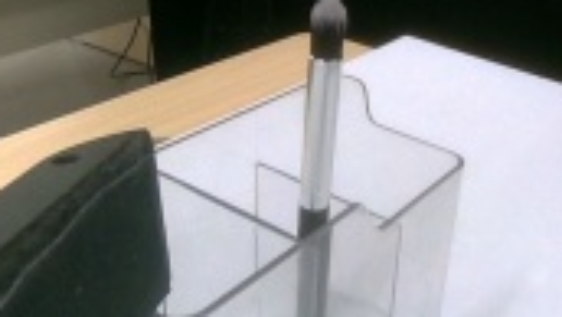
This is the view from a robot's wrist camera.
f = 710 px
The actual distance between the surface at <155, 21> and the surface at <387, 210> is close to 1223 millimeters.
In camera coordinates, the surface at <553, 4> has a depth of 1018 millimeters.
The distance from the camera to the surface at <312, 161> is 172 millimeters.
The depth at the surface at <501, 181> is 391 millimeters.
A string stretched from the surface at <312, 161> to the surface at <553, 4> would measure 968 millimeters.
Between the surface at <155, 21> and the surface at <321, 184>, the nearer to the camera turns out to be the surface at <321, 184>.
The depth at the surface at <387, 210> is 271 millimeters.
The surface at <125, 40> appears at a camera distance of 2183 millimeters.
